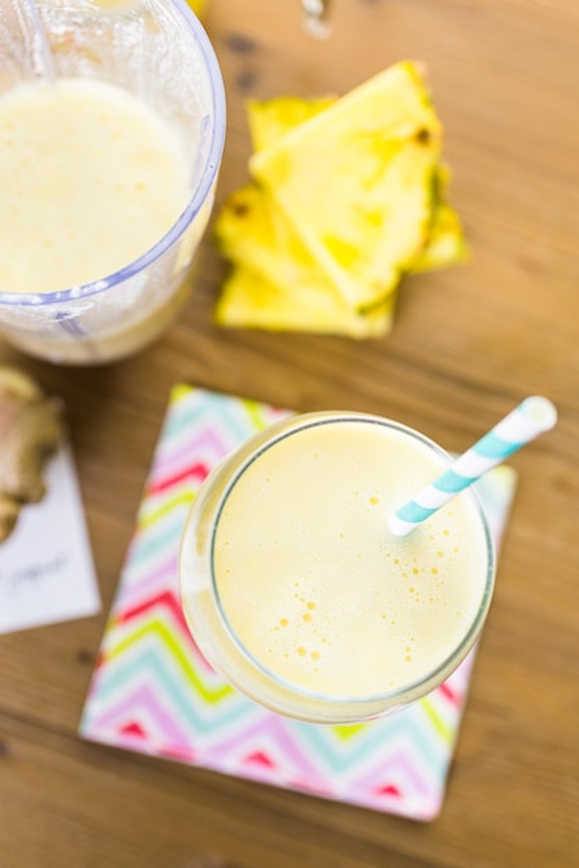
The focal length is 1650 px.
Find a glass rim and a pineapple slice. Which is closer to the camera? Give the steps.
Glass rim: at (440, 666), depth ≈ 44.2 cm
Pineapple slice: at (358, 182), depth ≈ 53.1 cm
Depths: 44.2 < 53.1
Closer to the camera: glass rim
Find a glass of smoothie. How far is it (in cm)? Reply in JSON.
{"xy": [332, 570], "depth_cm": 45.6}
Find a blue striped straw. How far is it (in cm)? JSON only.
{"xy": [478, 461], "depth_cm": 39.8}
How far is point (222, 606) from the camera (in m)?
0.452
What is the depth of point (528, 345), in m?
0.548
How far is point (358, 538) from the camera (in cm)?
45.7
